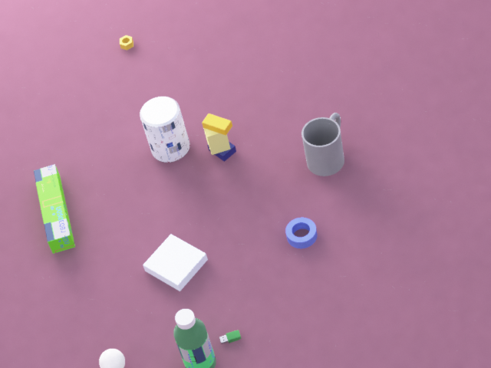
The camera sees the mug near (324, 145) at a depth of 2.23 m.
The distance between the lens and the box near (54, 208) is 2.30 m.
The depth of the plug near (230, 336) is 2.11 m.
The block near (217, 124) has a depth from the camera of 2.30 m.
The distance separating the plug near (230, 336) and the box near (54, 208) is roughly 0.43 m.
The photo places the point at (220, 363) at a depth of 2.09 m.
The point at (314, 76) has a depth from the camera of 2.45 m.
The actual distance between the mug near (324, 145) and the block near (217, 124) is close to 0.20 m.
